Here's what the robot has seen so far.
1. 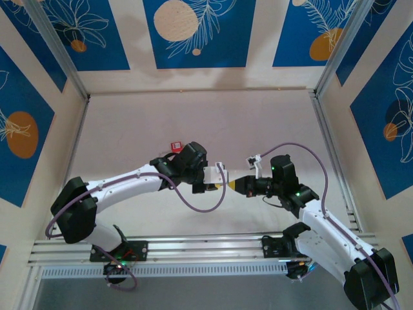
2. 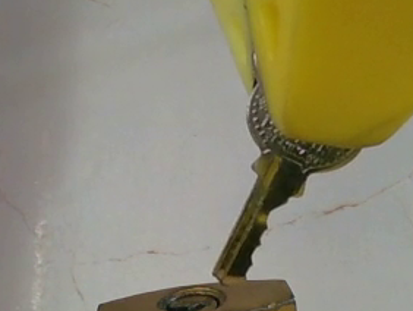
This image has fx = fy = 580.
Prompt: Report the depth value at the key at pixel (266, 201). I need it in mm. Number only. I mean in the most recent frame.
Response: 80

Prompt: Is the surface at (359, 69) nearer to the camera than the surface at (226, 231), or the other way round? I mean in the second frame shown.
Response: surface at (359, 69)

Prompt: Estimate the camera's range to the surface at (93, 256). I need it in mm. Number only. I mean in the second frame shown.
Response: 238

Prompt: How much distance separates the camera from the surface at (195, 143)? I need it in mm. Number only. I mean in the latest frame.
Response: 246

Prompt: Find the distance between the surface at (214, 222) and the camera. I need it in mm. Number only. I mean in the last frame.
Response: 233

